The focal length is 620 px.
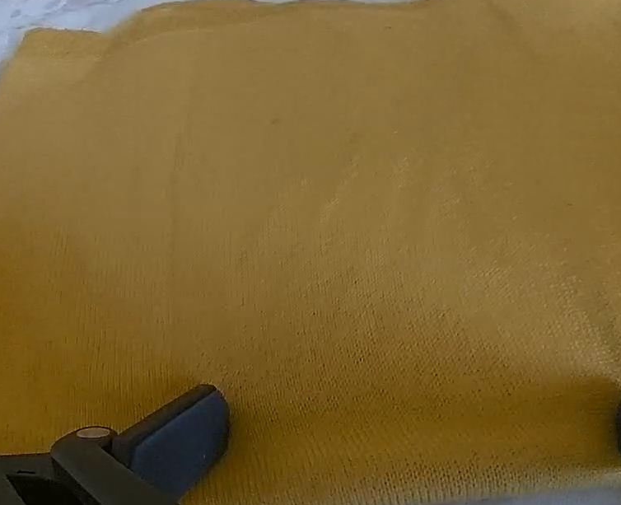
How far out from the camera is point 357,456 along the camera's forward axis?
127 mm

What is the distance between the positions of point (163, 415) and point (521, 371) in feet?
0.26

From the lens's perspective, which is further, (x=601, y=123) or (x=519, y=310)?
(x=601, y=123)

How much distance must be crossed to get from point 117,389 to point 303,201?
74 mm

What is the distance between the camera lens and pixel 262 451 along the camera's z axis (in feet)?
0.43

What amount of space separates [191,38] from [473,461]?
216 mm

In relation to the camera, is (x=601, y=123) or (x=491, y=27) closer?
(x=601, y=123)

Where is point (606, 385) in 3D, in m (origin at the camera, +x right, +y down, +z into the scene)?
(0.066, 0.030, 0.126)

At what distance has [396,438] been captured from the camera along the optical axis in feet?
0.42

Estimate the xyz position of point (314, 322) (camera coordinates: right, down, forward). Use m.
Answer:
(0.001, 0.017, 0.150)

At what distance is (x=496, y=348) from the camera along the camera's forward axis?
136 millimetres

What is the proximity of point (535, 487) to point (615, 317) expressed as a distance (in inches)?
1.87

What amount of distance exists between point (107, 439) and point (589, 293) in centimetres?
11.5

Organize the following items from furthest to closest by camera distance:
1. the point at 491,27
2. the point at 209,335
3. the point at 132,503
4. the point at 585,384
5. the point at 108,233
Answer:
1. the point at 491,27
2. the point at 108,233
3. the point at 209,335
4. the point at 585,384
5. the point at 132,503

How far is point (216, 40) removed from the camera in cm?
25.7

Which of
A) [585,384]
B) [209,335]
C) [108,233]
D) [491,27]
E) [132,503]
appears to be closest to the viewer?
[132,503]

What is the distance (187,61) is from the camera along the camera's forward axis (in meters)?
0.25

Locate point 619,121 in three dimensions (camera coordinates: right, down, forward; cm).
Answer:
(10.2, -4.5, 18.5)

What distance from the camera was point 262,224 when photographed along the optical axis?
0.17 m

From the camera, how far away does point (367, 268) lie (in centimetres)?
15.8

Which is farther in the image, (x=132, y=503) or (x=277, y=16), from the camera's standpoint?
(x=277, y=16)

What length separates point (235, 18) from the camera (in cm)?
27.3

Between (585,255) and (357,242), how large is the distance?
61 millimetres
